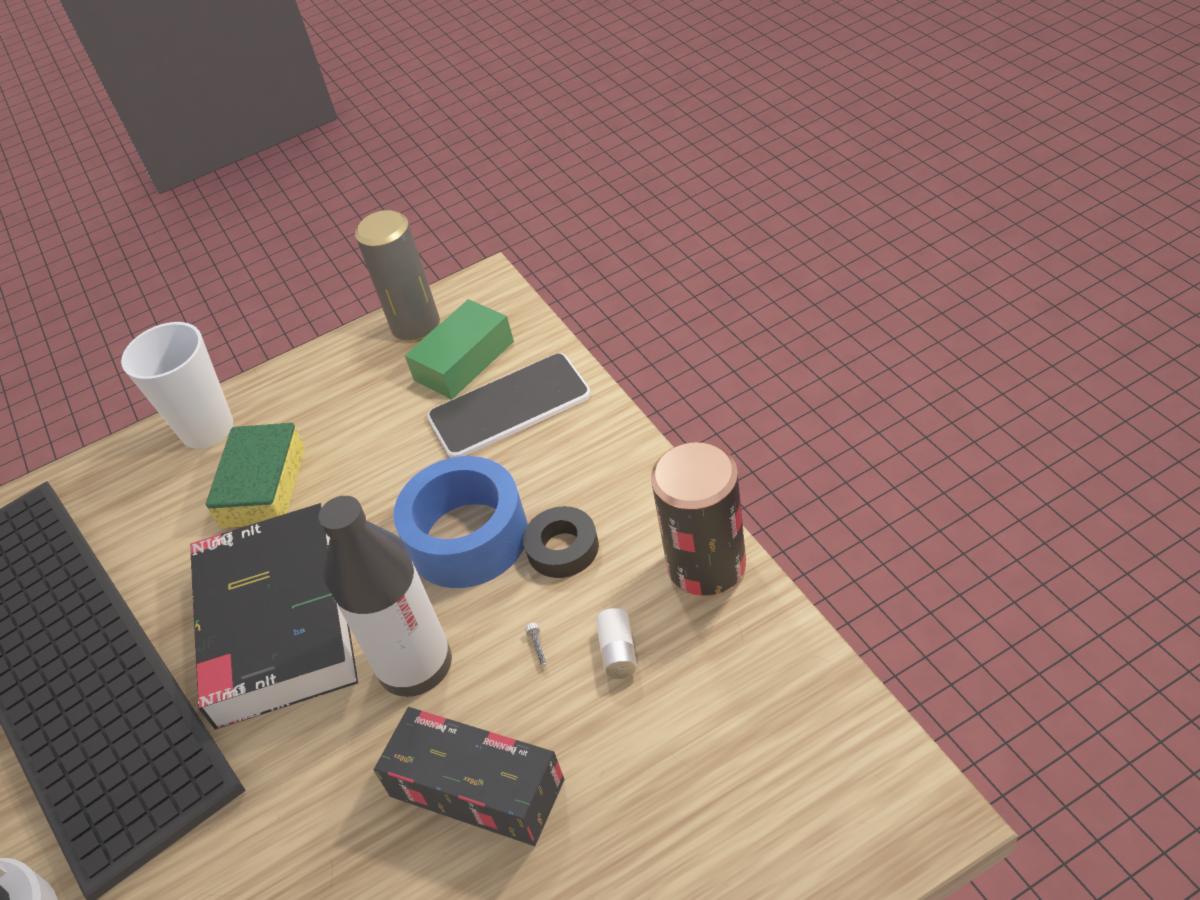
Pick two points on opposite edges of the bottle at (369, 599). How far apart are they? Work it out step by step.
Physical size ≈ 6.1 cm
Edge pixels: (342, 613), (418, 575)
Size in the image = √((418 − 342)² + (613 − 575)²) = 85 px
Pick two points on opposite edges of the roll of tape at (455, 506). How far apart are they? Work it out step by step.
Physical size ≈ 11.8 cm
Edge pixels: (434, 463), (492, 579)
Size in the image = √((492 − 434)² + (579 − 463)²) = 130 px
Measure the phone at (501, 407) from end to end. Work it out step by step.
Physical size ≈ 14.8 cm
Edge pixels: (438, 436), (577, 373)
Size in the image = √((577 − 438)² + (436 − 373)²) = 153 px
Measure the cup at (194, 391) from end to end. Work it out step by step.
Physical size ≈ 12.4 cm
Edge pixels: (145, 331), (228, 432)
Size in the image = √((228 − 145)² + (432 − 331)²) = 131 px
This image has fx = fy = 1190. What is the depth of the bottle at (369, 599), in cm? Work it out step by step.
Depth = focal length × physical size / size in the image = 1190 × 6.1 / 85 = 85.4 cm
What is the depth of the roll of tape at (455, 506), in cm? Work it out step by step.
Depth = focal length × physical size / size in the image = 1190 × 11.8 / 130 = 108.0 cm
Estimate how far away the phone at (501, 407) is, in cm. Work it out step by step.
Depth = focal length × physical size / size in the image = 1190 × 14.8 / 153 = 115.1 cm
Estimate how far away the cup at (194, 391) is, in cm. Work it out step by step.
Depth = focal length × physical size / size in the image = 1190 × 12.4 / 131 = 112.6 cm
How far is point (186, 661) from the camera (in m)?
1.01
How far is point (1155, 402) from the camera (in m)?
1.88
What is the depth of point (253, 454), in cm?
111.0
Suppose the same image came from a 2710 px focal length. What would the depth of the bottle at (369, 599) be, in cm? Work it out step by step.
Depth = focal length × physical size / size in the image = 2710 × 6.1 / 85 = 194.5 cm
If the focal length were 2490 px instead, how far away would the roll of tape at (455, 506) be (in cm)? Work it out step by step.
Depth = focal length × physical size / size in the image = 2490 × 11.8 / 130 = 226.0 cm
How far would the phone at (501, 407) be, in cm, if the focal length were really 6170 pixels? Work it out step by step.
Depth = focal length × physical size / size in the image = 6170 × 14.8 / 153 = 596.8 cm
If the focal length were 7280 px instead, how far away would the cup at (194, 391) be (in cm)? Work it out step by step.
Depth = focal length × physical size / size in the image = 7280 × 12.4 / 131 = 689.1 cm
